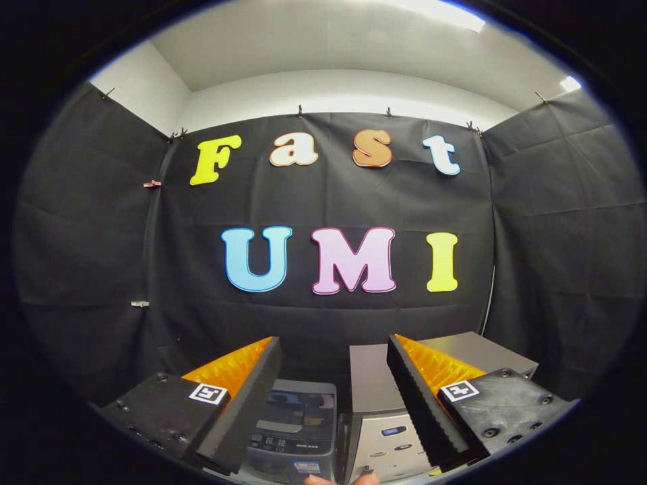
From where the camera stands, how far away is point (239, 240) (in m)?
0.94

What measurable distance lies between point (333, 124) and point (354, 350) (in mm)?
1193

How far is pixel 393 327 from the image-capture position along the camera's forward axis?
0.85 m

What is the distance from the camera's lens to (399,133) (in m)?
1.02

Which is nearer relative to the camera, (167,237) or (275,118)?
(167,237)

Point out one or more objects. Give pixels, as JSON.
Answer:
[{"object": "small washing machine", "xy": [295, 432]}, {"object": "grey appliance", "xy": [387, 417]}]

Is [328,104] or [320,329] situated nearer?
[320,329]

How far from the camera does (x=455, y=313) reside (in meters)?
0.85

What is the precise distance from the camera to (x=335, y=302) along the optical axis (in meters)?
0.88

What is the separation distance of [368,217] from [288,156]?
0.53m

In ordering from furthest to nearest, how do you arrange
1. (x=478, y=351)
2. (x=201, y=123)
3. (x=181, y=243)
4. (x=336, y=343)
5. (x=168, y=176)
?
1. (x=201, y=123)
2. (x=168, y=176)
3. (x=181, y=243)
4. (x=336, y=343)
5. (x=478, y=351)

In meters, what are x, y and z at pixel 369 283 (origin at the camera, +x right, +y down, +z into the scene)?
(0.192, 0.195, 0.893)

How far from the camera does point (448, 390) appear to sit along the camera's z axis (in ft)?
0.19

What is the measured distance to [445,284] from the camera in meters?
0.87

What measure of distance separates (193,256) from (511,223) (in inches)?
61.48

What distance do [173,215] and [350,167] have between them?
0.96m

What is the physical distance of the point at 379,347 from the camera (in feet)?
1.74

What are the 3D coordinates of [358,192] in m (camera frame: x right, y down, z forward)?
(0.154, -0.261, 0.965)
